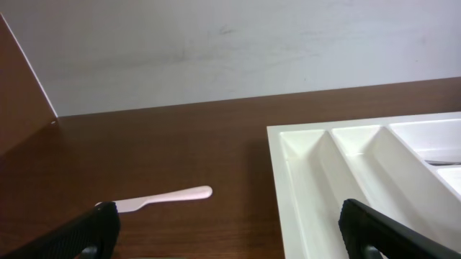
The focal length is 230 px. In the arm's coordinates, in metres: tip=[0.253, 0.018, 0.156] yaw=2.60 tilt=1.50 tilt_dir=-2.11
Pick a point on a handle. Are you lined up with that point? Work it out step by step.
Handle: pixel (197, 193)
Going straight down, the gripper lands: below the image
Offset right in the image ≈ -0.066 m
Offset up in the image ≈ 0.176 m
Image right, in the arm's axes = (cos(yaw), sin(yaw)) = (cos(2.60), sin(2.60)) = (-0.857, 0.516)
Image up, in the arm's axes = (-sin(yaw), cos(yaw)) = (-0.516, -0.857)
Move = offset right · image right + offset up · image up = -0.066 · (-0.857, 0.516) + 0.176 · (-0.516, -0.857) = (-0.034, -0.185) m
Goal = tip + move = (0.253, 0.018) + (-0.034, -0.185) = (0.219, -0.167) m
Length of the move = √((-0.034)² + (-0.185)²) = 0.188 m
Lined up (within 0.02 m)? 0.188 ≥ 0.02, so no
